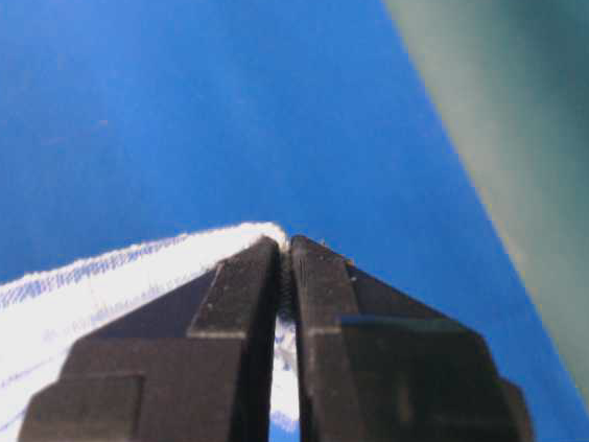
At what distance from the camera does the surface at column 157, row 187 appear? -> 31.6 centimeters
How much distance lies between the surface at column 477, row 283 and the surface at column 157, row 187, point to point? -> 15.7 centimeters
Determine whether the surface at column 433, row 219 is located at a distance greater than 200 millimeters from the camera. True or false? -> True
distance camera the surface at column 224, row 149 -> 32.9 centimeters
